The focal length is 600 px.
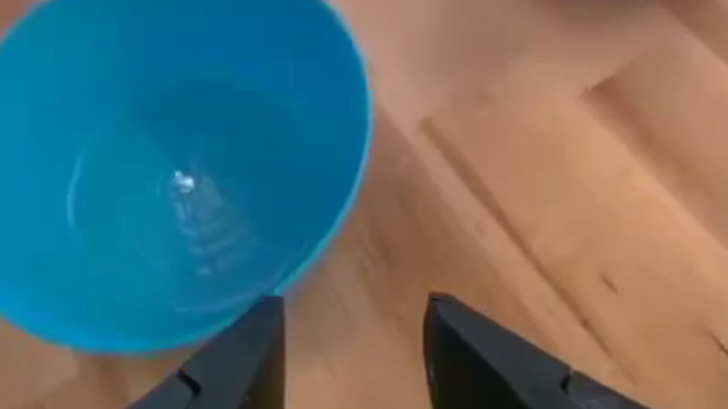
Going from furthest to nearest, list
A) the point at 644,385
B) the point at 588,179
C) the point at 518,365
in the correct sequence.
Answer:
1. the point at 588,179
2. the point at 644,385
3. the point at 518,365

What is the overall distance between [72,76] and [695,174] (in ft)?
0.637

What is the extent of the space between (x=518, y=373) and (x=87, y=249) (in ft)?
0.508

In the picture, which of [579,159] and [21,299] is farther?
[579,159]

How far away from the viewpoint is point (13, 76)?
6.75 inches

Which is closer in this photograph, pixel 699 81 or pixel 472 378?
pixel 472 378

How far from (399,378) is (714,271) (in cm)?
9.3

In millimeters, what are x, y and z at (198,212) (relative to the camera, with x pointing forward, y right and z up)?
(191, -54, -3)

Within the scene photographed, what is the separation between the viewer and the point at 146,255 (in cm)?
18.7

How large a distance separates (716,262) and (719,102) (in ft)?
0.170

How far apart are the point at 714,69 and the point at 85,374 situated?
21.9 centimetres

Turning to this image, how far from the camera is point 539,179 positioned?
190 mm

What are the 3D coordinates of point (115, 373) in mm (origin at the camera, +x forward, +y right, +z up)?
(177, -77, -52)

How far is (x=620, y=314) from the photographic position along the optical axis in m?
0.174

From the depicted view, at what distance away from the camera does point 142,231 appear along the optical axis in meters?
0.190

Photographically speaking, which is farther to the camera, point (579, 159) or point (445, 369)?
point (579, 159)

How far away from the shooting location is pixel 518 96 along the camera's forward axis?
0.660ft

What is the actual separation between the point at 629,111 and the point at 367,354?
11.1 cm

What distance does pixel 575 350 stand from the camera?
171mm

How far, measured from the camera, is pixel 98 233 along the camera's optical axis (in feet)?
0.621

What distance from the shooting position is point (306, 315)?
18.0 cm

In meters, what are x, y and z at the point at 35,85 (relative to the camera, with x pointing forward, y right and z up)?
(0.177, -0.102, 0.037)

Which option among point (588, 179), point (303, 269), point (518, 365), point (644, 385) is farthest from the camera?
point (588, 179)
